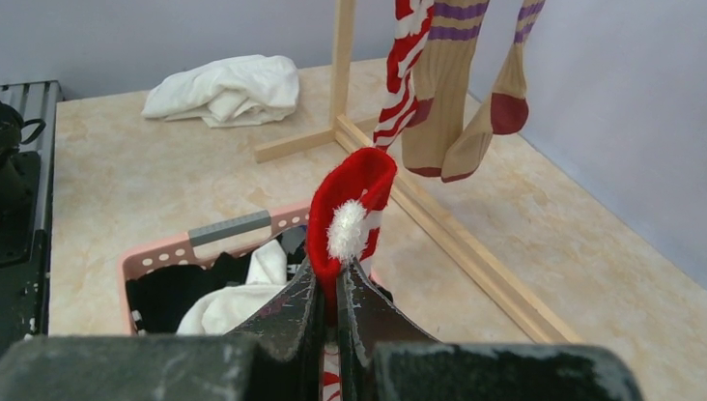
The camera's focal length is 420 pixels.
the surface at (672, 180) camera depth (cm) = 54.8
depth reading for the surface at (59, 233) (cm) = 48.0
the surface at (338, 296) observed depth (cm) = 10.2
the surface at (648, 54) distance from viewpoint (cm) = 54.6
measured depth of the surface at (630, 81) (cm) = 57.5
far object the surface at (633, 349) vs the surface at (658, 82) = surface at (658, 82)
real distance the surface at (648, 54) to the surface at (338, 296) (cm) = 62.7
